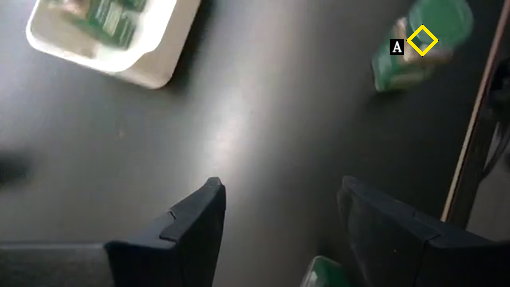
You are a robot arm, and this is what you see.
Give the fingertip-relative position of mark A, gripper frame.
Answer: 125 mm to the right, 66 mm up, 130 mm forward
